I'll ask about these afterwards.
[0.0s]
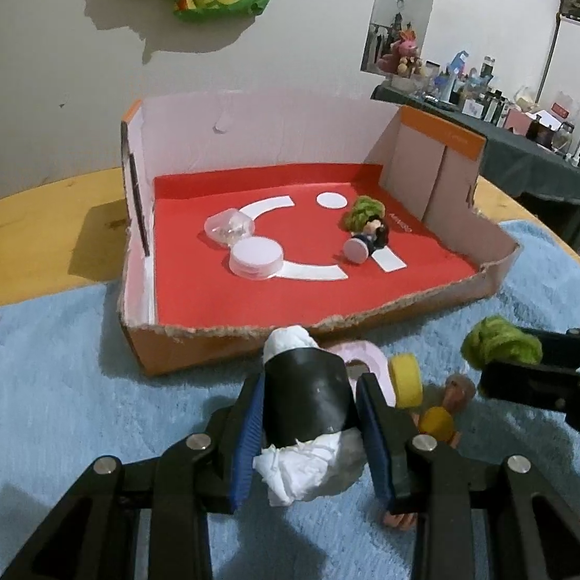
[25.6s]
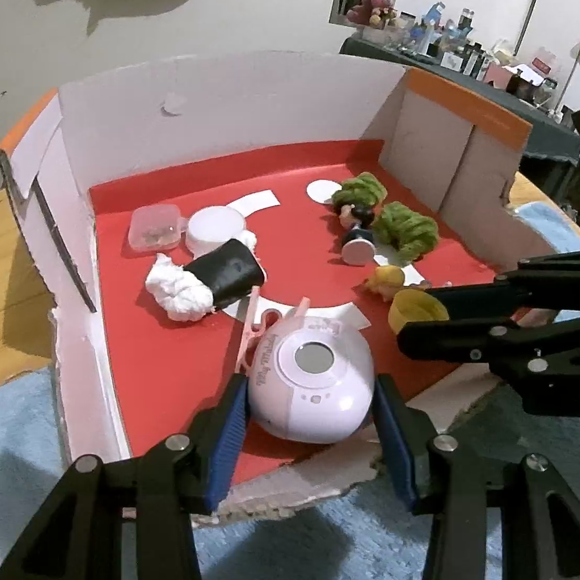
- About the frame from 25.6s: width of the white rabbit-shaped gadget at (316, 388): 4.4 cm
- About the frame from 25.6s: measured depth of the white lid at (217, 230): 18.8 cm
